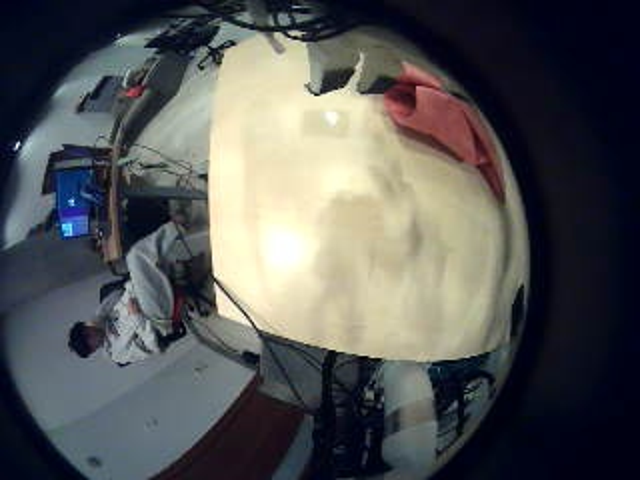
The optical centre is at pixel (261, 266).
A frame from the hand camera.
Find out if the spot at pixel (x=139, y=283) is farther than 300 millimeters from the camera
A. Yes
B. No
A. Yes
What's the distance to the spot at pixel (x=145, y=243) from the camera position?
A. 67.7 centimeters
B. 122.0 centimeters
A. 67.7 centimeters
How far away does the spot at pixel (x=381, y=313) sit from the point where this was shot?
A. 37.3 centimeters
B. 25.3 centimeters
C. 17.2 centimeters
C. 17.2 centimeters
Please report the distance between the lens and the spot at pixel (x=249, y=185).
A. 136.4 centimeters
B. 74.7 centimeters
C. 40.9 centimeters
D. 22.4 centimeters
D. 22.4 centimeters
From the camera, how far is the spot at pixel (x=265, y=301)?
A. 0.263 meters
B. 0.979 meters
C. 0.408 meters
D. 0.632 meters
A. 0.263 meters
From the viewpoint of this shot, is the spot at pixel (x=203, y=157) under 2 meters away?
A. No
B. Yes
B. Yes
